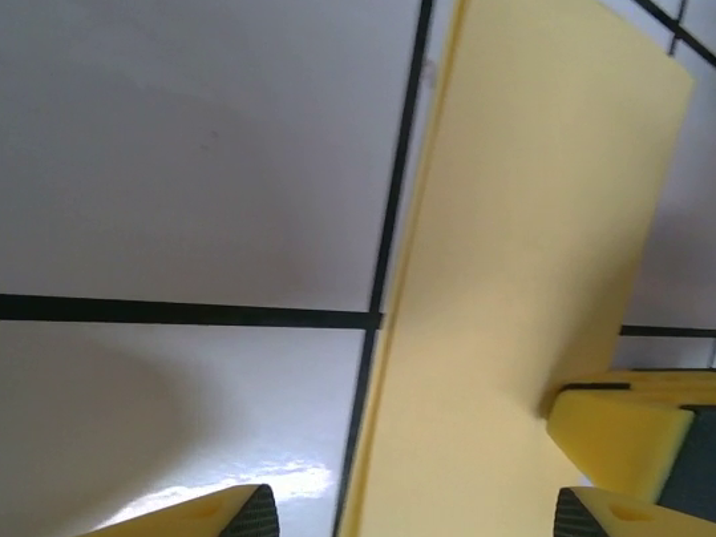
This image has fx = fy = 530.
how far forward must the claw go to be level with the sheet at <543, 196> About 7.9 centimetres.
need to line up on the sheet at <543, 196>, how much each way Right: 3.6 centimetres, then up: 3.7 centimetres.
